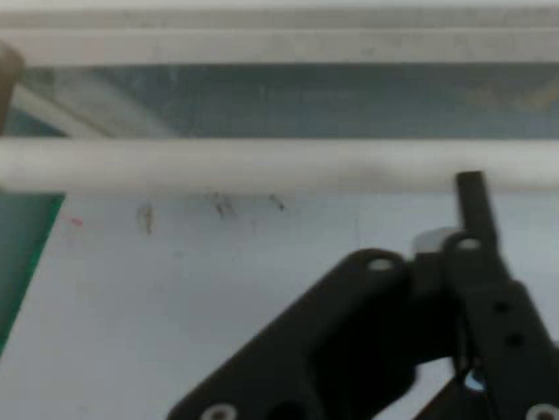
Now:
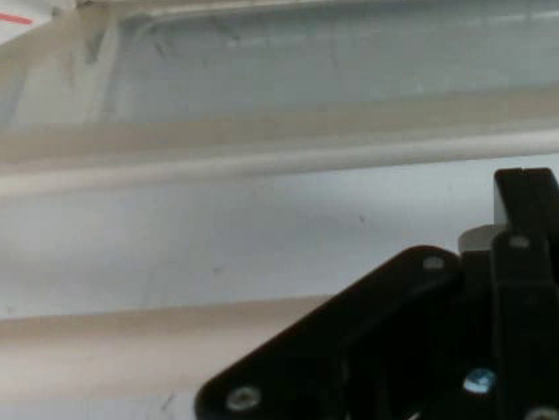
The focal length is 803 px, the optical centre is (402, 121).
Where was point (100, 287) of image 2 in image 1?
[157, 404]
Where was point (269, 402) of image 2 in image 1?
on the gripper
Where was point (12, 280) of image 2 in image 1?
[88, 391]
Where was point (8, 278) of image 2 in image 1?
[85, 389]
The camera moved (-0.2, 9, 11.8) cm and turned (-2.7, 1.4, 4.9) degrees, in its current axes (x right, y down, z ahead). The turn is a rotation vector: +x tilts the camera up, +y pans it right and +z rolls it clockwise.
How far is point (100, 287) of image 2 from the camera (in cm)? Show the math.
Match in image 1: (157, 404)
Lens distortion: small
Without the rotation = (157, 404) rotated by (2.7, -1.4, -4.9) degrees = (163, 384)
Parallax in y = 384 - 287 = 97 px
Pixels from centre = 384 - 121 = 263 px
Depth = (focal length * move down - pixels from centre * move ahead) / parallax = (803 * 9 - 263 * 11.8) / 97 = (7227 - 3103.4) / 97 = 4123.6 / 97 = 42.5 cm
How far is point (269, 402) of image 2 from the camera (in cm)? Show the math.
Match in image 1: it moves with the camera, so can't triangulate
Estimated depth ≈ 10.7 cm
